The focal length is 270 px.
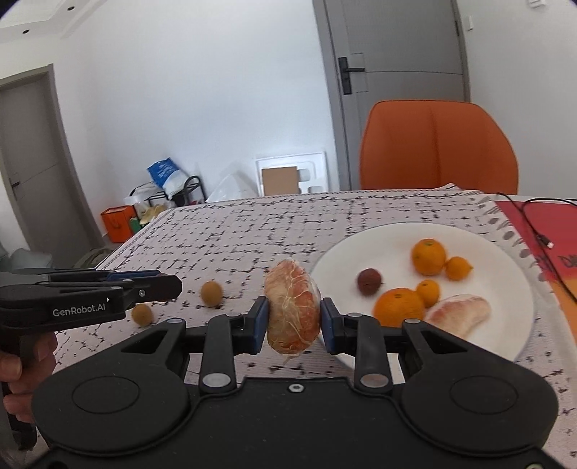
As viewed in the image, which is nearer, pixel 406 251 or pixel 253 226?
pixel 406 251

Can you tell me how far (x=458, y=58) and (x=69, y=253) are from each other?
11.522 feet

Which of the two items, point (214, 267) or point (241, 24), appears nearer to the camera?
point (214, 267)

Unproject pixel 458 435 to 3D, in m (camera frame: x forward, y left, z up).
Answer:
(0.034, -0.031, -0.038)

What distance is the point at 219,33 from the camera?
1.326 m

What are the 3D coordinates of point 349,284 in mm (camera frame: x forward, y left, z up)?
(257, -51, -45)

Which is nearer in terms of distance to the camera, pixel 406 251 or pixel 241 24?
pixel 406 251

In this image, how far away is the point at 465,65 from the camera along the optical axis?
1117 millimetres

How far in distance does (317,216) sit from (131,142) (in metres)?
2.159

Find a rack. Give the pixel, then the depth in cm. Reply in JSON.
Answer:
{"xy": [191, 190], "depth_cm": 180.3}

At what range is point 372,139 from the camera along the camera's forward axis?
626 mm

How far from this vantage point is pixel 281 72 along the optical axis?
4.667 ft

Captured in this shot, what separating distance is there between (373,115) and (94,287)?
2.306 ft

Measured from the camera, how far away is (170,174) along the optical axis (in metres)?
1.792

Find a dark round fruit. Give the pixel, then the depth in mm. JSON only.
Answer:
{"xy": [369, 280], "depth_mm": 241}

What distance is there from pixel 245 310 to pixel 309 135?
4.991ft

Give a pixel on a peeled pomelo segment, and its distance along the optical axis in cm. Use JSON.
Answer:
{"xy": [292, 307], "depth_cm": 12.6}

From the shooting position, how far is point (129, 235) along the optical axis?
214.7cm

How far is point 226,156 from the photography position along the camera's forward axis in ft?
5.876

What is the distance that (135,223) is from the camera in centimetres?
202.9
